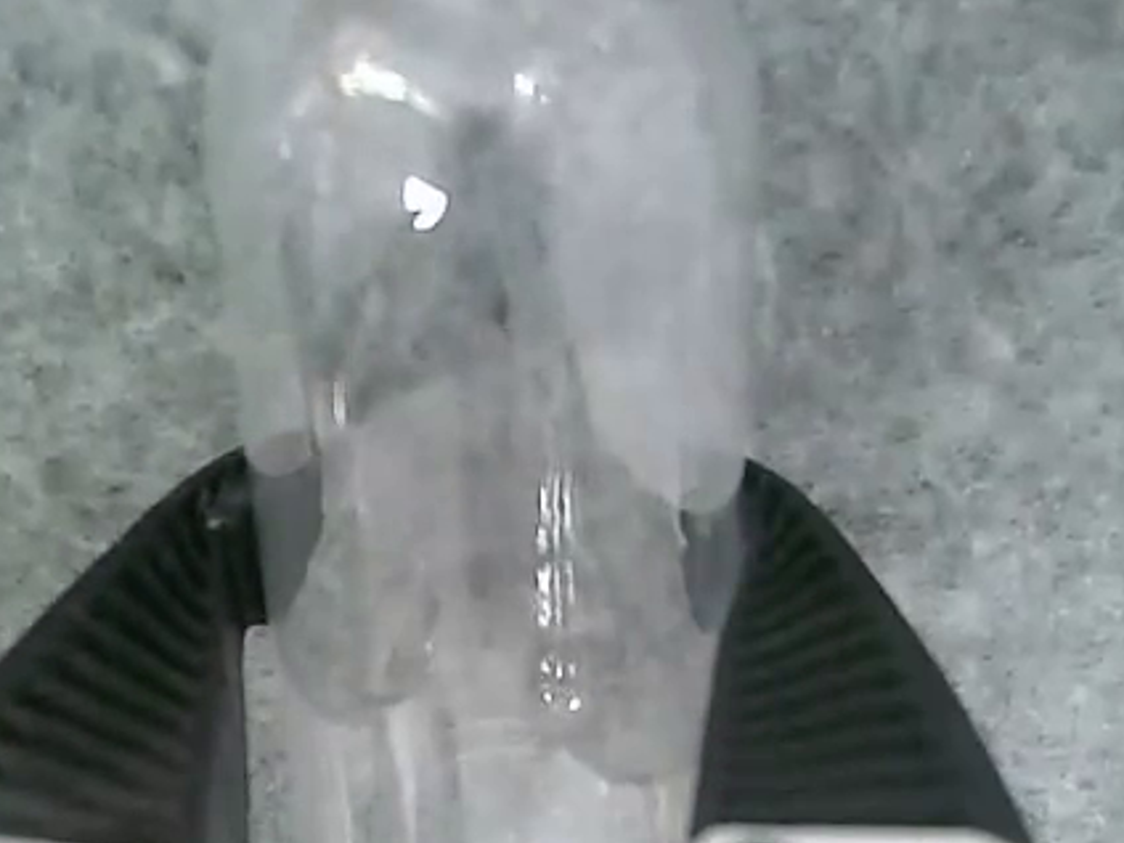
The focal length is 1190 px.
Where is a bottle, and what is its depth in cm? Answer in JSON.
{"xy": [481, 128], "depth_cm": 11.0}
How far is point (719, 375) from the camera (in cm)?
12.3
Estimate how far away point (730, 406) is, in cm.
12.5
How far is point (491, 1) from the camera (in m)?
0.11
